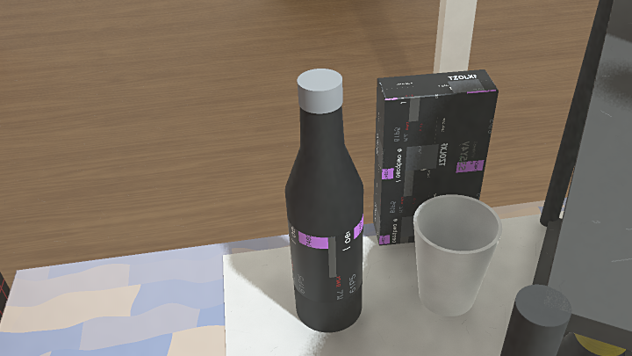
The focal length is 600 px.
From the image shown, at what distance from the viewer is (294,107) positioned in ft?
7.740

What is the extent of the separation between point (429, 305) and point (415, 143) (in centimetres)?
14.3

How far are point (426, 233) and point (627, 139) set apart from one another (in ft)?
0.910

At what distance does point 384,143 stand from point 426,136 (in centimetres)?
3.6

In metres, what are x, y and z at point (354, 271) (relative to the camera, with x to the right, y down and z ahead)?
(0.031, 0.075, 0.483)

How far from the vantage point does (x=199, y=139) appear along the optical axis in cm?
221.4

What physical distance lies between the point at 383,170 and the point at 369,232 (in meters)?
0.101

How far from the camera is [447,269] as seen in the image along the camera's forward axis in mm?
480

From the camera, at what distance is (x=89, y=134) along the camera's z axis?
7.433 ft

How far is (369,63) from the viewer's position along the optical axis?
103.01 inches

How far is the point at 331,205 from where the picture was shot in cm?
43.0

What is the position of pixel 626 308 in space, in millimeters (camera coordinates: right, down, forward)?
(98, 41, 188)

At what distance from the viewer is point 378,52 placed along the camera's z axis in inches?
106.15

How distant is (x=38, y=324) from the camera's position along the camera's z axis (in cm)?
54.0

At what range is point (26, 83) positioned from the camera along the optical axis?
260.2 centimetres

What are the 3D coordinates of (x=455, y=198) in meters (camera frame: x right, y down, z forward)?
(0.120, 0.017, 0.516)
